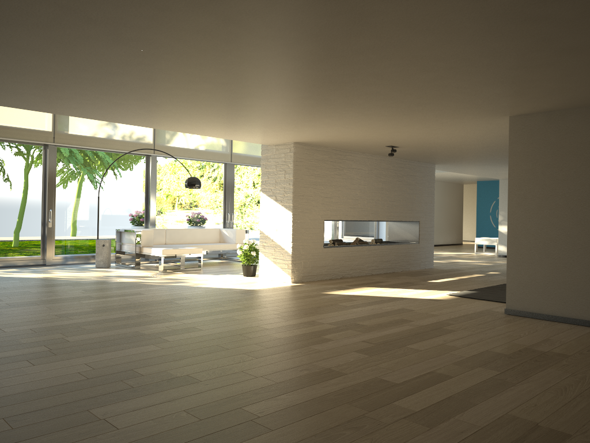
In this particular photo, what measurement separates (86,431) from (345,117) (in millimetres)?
3922

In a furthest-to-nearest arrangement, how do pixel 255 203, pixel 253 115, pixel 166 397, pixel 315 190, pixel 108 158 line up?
pixel 255 203, pixel 108 158, pixel 315 190, pixel 253 115, pixel 166 397

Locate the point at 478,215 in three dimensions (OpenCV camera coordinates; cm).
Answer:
(604, 2, 1681)

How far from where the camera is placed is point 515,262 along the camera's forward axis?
498 cm

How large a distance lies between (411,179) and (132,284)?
5089 millimetres

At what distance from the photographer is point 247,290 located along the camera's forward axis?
6.33m

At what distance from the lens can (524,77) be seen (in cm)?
367

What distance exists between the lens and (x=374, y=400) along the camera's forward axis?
2592 millimetres

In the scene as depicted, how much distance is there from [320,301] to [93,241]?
215 inches

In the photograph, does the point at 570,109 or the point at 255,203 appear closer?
the point at 570,109

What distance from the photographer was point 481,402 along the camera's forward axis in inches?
102

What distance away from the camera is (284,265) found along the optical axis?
23.5 ft

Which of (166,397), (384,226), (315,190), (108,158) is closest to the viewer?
(166,397)

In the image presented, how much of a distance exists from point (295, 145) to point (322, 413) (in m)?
5.03

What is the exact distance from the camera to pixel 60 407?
2.42m

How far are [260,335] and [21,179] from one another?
6.51 m

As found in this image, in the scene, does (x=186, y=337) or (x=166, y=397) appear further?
(x=186, y=337)

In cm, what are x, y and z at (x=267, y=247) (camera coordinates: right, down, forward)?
(-40, 47, 741)

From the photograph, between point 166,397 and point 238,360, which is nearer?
point 166,397

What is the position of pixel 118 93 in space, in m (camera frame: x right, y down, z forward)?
(-1.51, -1.04, 4.37)

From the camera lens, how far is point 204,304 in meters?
5.29

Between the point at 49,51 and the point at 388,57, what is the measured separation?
2.17m

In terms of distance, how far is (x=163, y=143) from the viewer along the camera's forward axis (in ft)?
33.3
